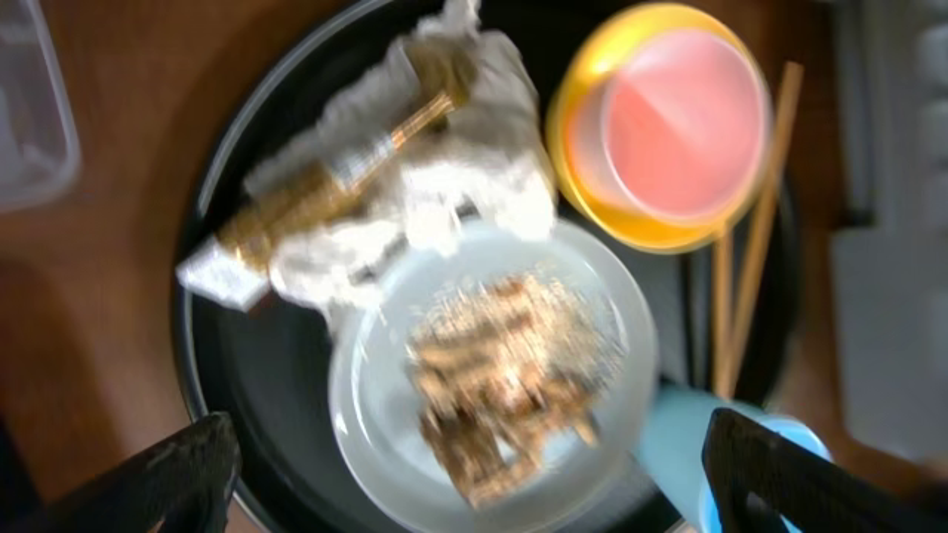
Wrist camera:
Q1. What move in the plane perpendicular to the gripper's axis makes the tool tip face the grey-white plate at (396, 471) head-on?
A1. 4.4 centimetres to the left and 14.7 centimetres down to line up with the grey-white plate at (396, 471).

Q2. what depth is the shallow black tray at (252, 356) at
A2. It's 24.5 centimetres away.

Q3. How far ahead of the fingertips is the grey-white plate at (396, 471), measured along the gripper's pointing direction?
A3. About 11.9 centimetres, forward only.

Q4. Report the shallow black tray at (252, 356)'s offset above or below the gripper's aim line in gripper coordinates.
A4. The up/down move of the end effector in its own frame that lines it up with the shallow black tray at (252, 356) is 7.6 centimetres down.

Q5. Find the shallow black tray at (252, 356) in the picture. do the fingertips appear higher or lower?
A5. The fingertips are lower in the picture.

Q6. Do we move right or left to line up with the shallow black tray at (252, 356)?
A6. Left.

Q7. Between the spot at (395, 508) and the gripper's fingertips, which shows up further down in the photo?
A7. In the photo, the spot at (395, 508) appears further down.

